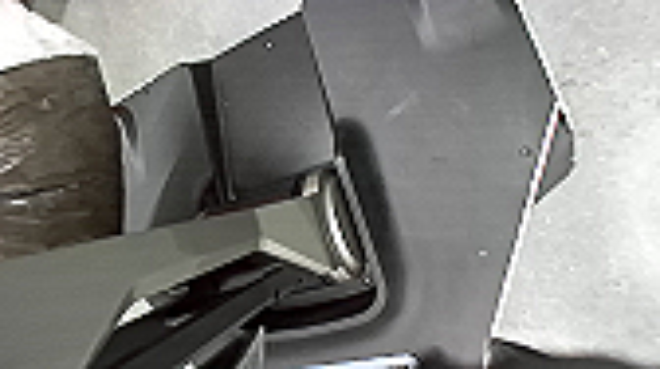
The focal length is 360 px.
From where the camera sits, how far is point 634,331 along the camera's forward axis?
56.6cm

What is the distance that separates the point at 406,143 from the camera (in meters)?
0.39

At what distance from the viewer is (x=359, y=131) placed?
1.341ft

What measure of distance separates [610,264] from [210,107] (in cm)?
68.5

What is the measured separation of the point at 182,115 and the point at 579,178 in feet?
2.10

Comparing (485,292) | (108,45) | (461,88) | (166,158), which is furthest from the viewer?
(108,45)

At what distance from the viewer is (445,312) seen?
1.150 ft

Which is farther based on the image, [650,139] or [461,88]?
[650,139]

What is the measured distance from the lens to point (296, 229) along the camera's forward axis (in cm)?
29.4

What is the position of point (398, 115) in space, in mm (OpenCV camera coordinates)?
(78, -77, 398)

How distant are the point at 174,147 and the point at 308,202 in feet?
0.98

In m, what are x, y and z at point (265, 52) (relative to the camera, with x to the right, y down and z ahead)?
(-0.094, -0.194, 0.523)

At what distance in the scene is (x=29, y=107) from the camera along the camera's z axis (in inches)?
11.97

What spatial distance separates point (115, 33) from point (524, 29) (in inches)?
38.18

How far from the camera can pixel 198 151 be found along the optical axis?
1.668ft

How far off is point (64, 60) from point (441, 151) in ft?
1.25

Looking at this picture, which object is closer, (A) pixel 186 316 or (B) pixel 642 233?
(A) pixel 186 316

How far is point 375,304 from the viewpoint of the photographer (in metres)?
0.36

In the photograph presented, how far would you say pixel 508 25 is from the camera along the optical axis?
36.0 centimetres

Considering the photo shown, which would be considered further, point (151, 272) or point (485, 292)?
point (485, 292)

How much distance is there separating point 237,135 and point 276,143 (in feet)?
0.23

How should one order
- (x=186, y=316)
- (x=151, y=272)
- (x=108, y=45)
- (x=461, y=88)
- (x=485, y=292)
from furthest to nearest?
(x=108, y=45)
(x=461, y=88)
(x=485, y=292)
(x=186, y=316)
(x=151, y=272)

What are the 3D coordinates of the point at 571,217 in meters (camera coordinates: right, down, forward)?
(0.407, 0.056, 0.594)
